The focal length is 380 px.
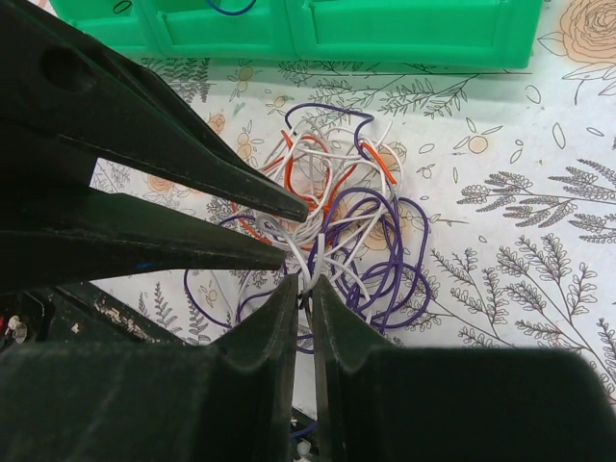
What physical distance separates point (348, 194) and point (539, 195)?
0.096m

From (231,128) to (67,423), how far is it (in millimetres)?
265

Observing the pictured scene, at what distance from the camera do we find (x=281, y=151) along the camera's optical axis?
0.250 m

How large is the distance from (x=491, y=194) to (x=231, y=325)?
149 mm

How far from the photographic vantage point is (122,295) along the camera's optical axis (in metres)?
0.303

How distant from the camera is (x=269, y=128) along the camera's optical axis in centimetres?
25.7

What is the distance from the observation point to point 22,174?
109 millimetres

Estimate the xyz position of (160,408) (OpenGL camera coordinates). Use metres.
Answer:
(-0.014, -0.016, -0.034)

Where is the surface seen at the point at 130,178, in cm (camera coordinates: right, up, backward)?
(-15.2, 4.9, -32.2)

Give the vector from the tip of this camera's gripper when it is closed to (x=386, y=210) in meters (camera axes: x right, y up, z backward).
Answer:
(0.044, 0.033, -0.058)

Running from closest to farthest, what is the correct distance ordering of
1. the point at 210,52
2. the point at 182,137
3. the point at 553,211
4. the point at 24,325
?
the point at 182,137
the point at 553,211
the point at 210,52
the point at 24,325

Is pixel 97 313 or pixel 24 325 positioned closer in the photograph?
pixel 97 313

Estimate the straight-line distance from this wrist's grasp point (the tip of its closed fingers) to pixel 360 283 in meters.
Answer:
0.065

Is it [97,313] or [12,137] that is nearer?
[12,137]

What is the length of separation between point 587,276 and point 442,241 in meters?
0.063

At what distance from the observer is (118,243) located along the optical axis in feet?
0.318

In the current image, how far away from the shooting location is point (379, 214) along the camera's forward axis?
207 millimetres

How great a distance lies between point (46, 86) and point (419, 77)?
18.8cm

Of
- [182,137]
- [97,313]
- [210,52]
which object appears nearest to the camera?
[182,137]

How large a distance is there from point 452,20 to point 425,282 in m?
0.121

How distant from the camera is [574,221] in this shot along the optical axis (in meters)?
0.167

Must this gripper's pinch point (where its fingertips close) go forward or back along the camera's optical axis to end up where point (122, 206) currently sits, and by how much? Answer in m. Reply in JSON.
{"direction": "back", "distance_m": 0.033}

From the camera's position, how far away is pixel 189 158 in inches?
3.89

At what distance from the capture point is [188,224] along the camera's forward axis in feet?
0.404

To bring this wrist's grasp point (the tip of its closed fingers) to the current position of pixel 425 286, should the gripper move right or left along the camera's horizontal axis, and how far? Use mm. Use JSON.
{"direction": "right", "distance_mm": 61}

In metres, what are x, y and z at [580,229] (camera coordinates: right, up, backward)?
(0.120, 0.003, -0.165)
